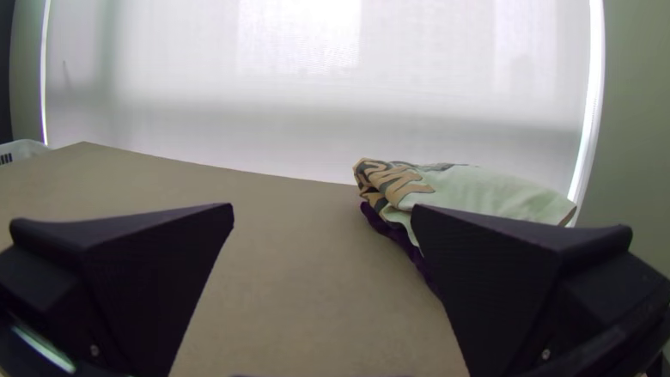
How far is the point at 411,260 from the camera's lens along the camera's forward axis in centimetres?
34.8

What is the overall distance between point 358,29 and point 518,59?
1.195 ft

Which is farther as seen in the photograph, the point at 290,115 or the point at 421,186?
the point at 290,115

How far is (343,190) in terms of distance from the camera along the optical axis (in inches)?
21.81

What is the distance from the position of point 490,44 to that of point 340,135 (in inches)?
15.32

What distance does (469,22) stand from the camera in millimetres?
500

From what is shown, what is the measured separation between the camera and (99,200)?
1.289ft

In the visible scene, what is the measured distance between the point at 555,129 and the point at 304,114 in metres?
0.600

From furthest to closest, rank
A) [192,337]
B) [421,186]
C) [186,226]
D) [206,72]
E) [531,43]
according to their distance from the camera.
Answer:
[206,72] > [531,43] > [421,186] > [192,337] > [186,226]

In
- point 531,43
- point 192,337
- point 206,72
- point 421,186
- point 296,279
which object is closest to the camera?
point 192,337

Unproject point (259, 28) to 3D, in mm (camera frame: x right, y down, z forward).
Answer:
(-165, -345, 562)

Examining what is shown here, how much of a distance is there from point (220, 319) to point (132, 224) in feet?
0.709

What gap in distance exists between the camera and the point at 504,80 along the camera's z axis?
0.534m

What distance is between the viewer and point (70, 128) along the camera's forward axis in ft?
2.439

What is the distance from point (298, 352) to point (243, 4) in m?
0.658

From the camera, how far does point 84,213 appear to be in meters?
0.344

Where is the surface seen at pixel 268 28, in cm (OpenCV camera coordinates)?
(-14.5, -34.2, 56.0)

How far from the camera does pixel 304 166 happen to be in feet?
2.160

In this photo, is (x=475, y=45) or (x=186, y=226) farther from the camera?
(x=475, y=45)

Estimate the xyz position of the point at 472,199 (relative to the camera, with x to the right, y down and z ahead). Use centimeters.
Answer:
(16.7, 1.9, 33.5)

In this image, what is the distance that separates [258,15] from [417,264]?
0.577m

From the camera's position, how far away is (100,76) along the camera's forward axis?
0.653 meters

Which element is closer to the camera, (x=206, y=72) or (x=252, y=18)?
(x=252, y=18)
